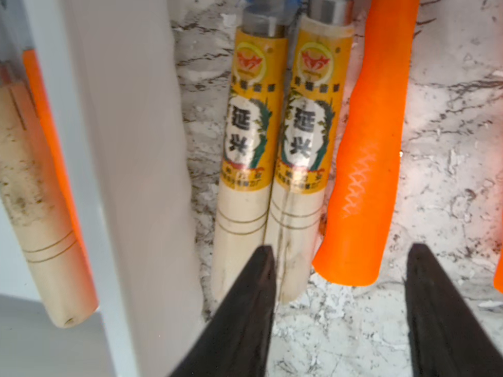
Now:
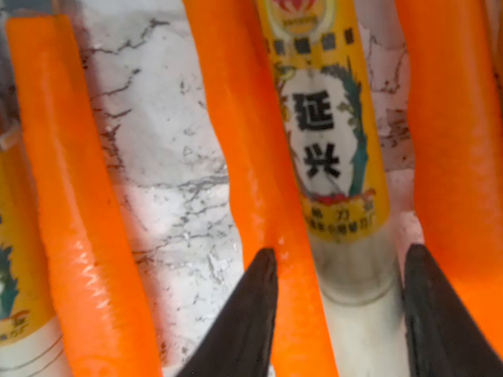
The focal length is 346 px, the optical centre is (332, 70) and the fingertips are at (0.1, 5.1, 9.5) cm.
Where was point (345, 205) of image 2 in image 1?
out of view
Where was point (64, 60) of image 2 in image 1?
out of view
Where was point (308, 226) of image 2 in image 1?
out of view
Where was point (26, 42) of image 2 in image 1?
out of view
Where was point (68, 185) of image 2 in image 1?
[394, 67]
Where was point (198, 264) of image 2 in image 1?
[439, 157]
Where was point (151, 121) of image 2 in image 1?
[448, 30]
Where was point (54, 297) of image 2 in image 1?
[340, 162]
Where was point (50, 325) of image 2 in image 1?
[328, 187]
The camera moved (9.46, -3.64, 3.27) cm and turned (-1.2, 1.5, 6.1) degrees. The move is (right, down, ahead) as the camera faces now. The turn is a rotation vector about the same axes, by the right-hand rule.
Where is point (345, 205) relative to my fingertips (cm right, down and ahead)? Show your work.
Match in image 1: out of view, so can't triangulate
Depth ≈ 7.6 cm
Right of the camera ≈ 0.3 cm
Down from the camera ≈ 2.8 cm
Offset = (right, down, depth) - fingertips = (0.3, 2.8, 7.6) - (0.1, 5.1, 9.5) = (0.2, -2.3, -1.9) cm
Would the fingertips close on that exact spot? no
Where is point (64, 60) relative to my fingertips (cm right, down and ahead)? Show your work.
Match in image 1: out of view, so can't triangulate
Depth ≈ 9.0 cm
Right of the camera = (x - centre x) * depth / focal length = (64 - 332) * 9.0 / 346 = -7.0 cm
Down from the camera = (y - centre y) * depth / focal length = (60 - 70) * 9.0 / 346 = -0.3 cm
Offset = (right, down, depth) - fingertips = (-7.0, -0.3, 9.0) - (0.1, 5.1, 9.5) = (-7.1, -5.4, -0.5) cm
Would the fingertips close on that exact spot? no
